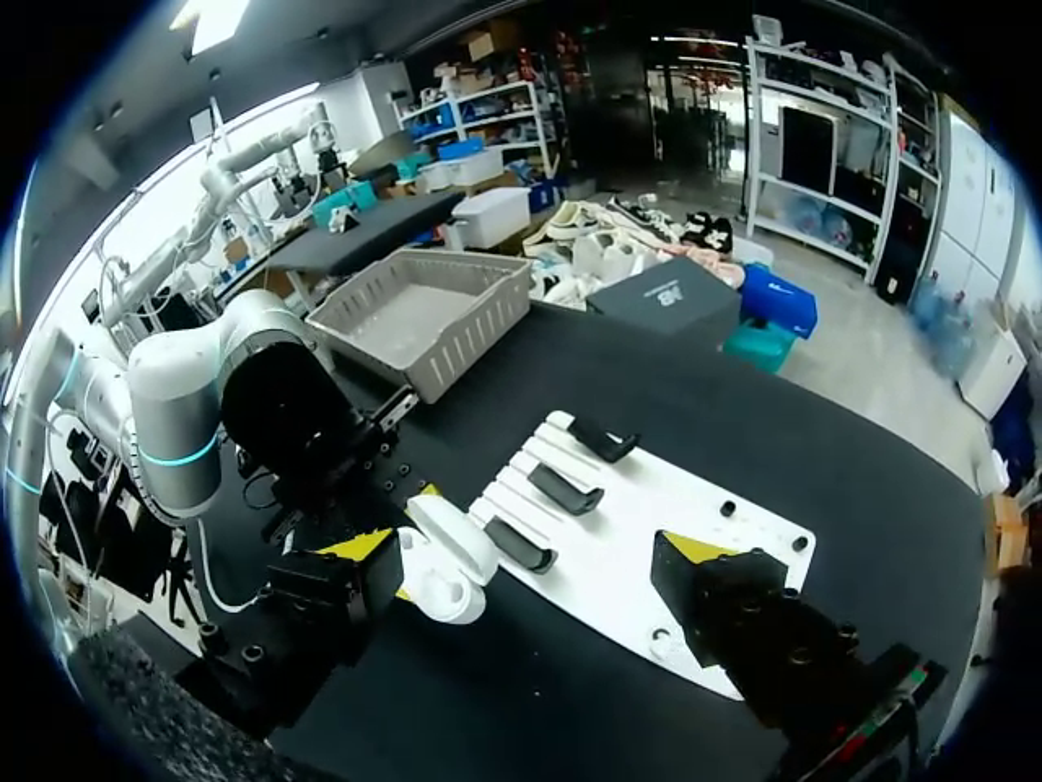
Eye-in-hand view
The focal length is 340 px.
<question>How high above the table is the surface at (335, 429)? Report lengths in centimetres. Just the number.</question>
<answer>16.6</answer>
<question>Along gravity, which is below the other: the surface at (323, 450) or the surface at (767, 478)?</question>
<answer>surface at (767, 478)</answer>
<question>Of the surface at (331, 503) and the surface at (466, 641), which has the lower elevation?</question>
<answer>surface at (466, 641)</answer>
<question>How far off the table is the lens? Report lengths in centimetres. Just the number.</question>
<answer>28.8</answer>
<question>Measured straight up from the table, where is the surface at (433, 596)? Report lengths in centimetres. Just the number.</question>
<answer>15.7</answer>
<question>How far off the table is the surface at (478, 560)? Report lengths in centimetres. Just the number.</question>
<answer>16.4</answer>
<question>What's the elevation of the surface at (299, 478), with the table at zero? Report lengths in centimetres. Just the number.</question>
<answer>16.2</answer>
